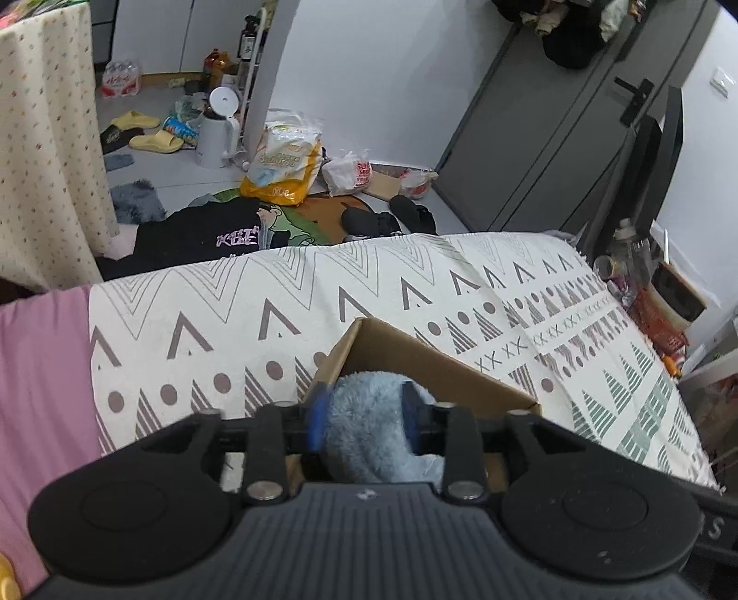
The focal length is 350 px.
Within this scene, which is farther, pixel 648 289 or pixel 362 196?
pixel 362 196

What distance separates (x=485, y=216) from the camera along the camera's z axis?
1449mm

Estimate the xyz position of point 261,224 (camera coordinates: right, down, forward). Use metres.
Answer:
(-0.285, -0.228, 0.891)

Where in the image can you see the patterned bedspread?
(231, 314)

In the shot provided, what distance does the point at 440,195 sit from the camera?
1629mm

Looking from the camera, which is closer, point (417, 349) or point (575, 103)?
point (417, 349)

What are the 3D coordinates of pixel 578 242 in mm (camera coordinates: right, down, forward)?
(532, -164, 730)

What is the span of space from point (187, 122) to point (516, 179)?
1389 mm

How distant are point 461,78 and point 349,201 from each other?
2.499 ft

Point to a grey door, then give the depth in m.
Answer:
[554, 139], 1.077 m

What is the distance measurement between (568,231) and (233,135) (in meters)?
1.294

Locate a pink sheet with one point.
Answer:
[42,393]

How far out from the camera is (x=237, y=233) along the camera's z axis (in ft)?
2.713

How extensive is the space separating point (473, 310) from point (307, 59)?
1034 millimetres

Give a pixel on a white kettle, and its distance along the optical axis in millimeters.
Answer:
(216, 129), 1027 millimeters

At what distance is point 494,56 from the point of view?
1.151m

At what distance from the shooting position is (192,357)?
257 mm

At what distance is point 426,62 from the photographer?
3.576 feet

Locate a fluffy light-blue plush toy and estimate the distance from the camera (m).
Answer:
(369, 429), 0.176 m

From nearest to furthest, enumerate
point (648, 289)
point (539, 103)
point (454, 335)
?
point (454, 335)
point (648, 289)
point (539, 103)

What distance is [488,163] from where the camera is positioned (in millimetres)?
1377

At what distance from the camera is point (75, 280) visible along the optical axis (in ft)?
1.294

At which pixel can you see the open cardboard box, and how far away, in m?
(443, 369), 0.234 m
